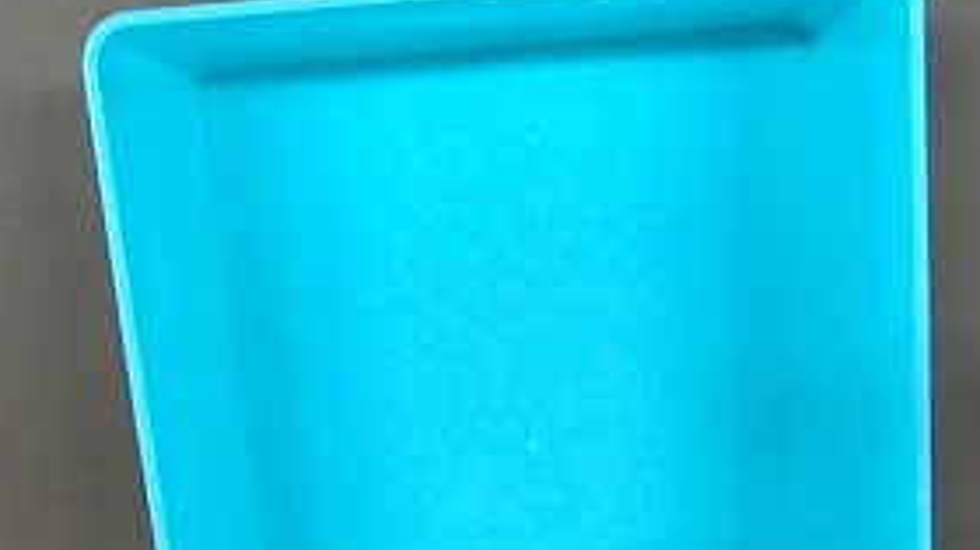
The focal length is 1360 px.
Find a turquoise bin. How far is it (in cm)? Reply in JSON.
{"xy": [519, 282], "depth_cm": 43.9}
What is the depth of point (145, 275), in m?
0.371
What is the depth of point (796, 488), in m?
0.456
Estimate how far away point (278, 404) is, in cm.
44.5
